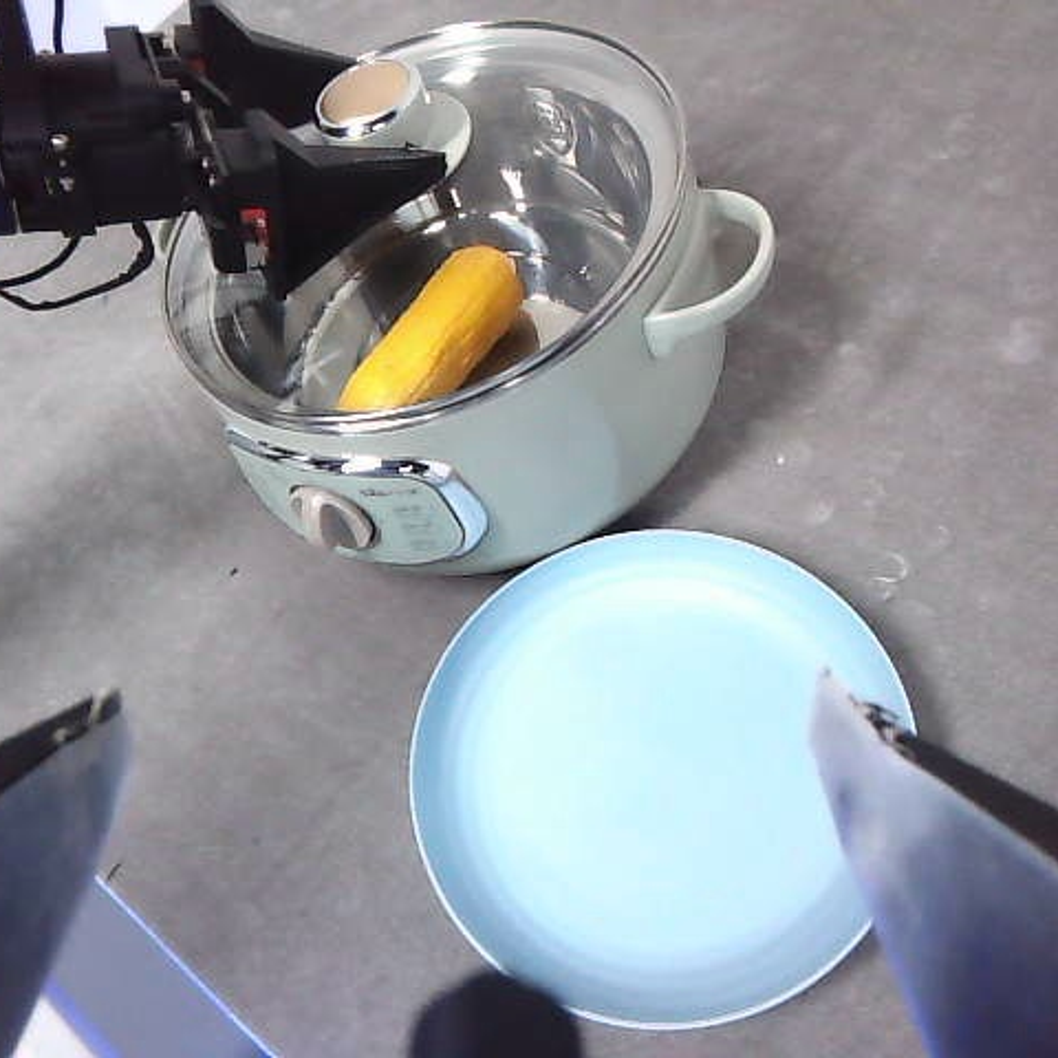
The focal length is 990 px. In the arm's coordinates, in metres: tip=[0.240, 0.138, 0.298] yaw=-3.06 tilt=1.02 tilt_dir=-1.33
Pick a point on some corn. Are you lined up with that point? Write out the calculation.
Corn: at (433, 327)
Going straight down, the gripper lands at: (670, 1054)
Error right in the picture ≈ -0.071 m
Error up in the picture ≈ 0.289 m
Picture right, in the arm's axes = (cos(yaw), sin(yaw)) = (cos(-3.06), sin(-3.06)) = (-0.997, -0.082)
Picture up, in the arm's axes = (-sin(yaw), cos(yaw)) = (0.082, -0.997)
Move = error right × picture right + error up × picture up = -0.071 × (-0.997, -0.082) + 0.289 × (0.082, -0.997) = (0.094, -0.282) m
Goal = tip + move = (0.240, 0.138) + (0.094, -0.282) = (0.334, -0.144) m
Distance to move = √(0.094² + (-0.282)²) = 0.297 m
Lined up (within 0.02 m)? 0.297 ≥ 0.02, so no
